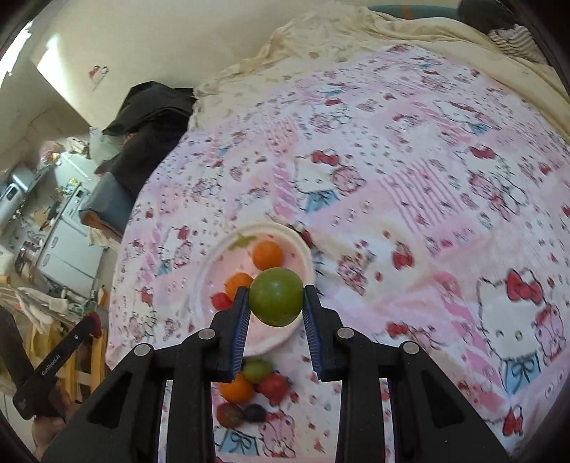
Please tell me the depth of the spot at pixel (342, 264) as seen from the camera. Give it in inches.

10

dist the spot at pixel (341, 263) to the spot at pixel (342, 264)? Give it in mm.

2

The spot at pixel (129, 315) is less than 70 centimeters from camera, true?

Yep

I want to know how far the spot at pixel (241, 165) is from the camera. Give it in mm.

483

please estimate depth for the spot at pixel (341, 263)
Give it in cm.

26

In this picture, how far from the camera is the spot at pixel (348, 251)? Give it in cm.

25

